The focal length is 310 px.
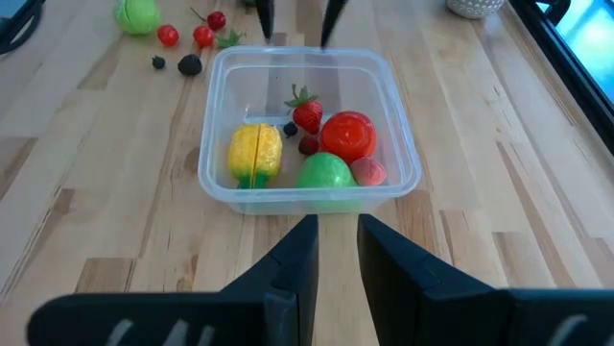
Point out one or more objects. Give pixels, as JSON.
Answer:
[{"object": "clear tupperware", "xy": [307, 58]}]

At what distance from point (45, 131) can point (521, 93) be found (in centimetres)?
54.3

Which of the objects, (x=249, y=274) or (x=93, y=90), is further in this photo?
(x=93, y=90)

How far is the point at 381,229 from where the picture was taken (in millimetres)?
91

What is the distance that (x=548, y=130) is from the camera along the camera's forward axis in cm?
37.2

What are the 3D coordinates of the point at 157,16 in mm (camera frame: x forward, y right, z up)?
(380, -190, 195)

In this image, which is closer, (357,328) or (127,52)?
(357,328)

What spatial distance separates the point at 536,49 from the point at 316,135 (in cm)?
38.7

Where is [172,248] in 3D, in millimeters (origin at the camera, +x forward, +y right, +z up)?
(250, -113, -59)

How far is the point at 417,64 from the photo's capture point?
41.3 centimetres

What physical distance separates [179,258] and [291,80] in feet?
0.649

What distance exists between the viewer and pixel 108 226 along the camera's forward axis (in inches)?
9.96

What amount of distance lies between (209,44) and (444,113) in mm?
298

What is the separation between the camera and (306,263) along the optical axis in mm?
71

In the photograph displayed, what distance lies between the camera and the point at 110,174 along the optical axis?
10.93 inches

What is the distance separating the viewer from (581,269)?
280 millimetres

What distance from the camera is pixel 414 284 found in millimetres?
60

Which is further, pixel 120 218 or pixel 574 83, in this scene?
pixel 574 83
